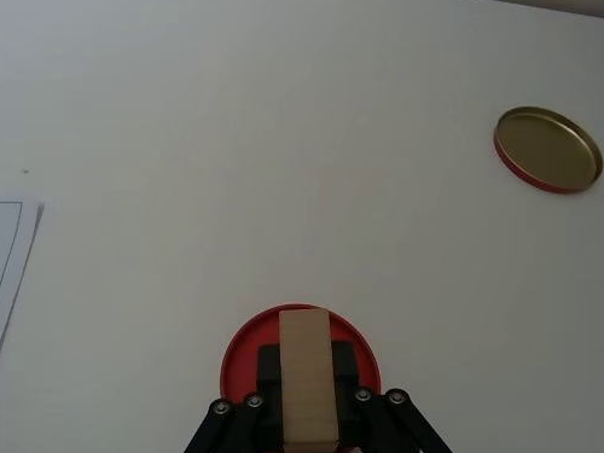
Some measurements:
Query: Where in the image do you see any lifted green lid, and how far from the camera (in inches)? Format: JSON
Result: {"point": null, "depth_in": null}
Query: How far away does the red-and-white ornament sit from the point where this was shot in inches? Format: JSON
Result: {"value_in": null}
